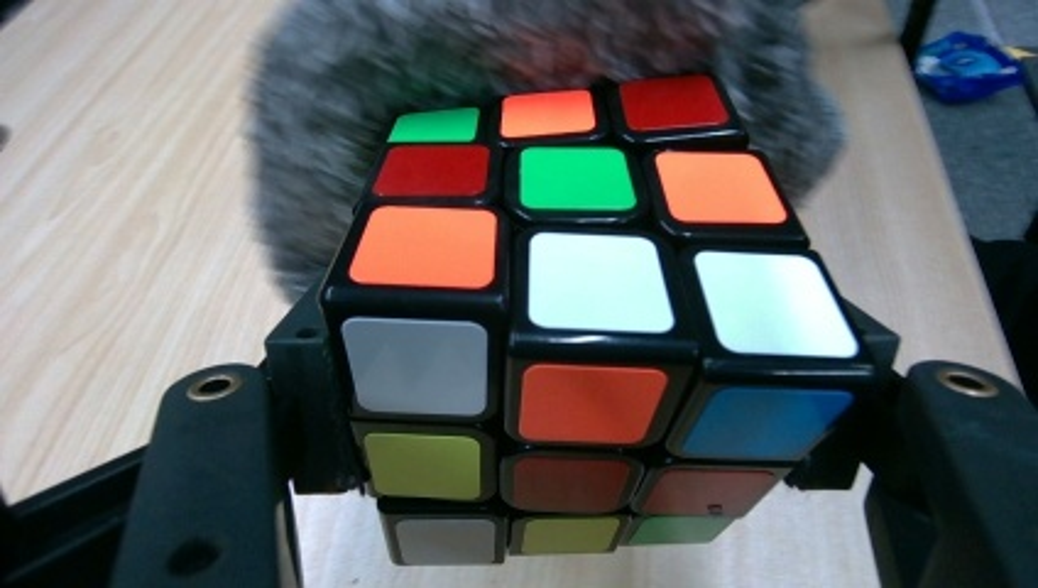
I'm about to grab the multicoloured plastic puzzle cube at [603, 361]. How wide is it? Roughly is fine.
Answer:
6 cm
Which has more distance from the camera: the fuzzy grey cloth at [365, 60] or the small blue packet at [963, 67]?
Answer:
The small blue packet
